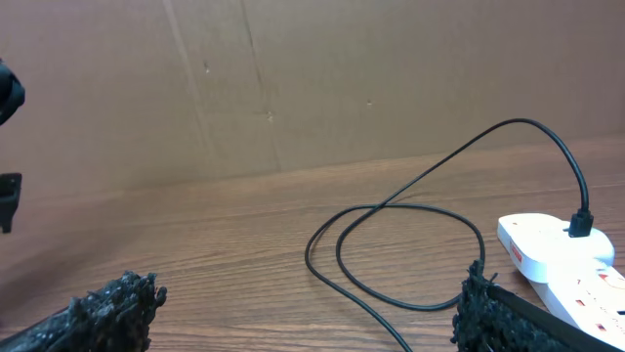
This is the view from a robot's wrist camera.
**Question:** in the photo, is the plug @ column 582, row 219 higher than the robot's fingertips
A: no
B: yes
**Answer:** B

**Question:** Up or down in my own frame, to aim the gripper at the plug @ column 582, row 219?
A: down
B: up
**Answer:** A

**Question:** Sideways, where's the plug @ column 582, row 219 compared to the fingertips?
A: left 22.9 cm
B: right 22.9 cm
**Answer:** B

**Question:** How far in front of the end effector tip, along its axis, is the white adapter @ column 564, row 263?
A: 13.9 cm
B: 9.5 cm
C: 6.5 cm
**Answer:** A

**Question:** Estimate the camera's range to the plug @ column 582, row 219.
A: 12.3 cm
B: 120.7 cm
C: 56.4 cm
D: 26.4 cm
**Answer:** D

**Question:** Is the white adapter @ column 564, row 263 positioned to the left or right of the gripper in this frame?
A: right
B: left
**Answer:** A

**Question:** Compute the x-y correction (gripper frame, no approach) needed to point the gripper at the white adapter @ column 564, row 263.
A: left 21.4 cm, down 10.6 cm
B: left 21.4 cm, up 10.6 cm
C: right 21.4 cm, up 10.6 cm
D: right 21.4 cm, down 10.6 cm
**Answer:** D

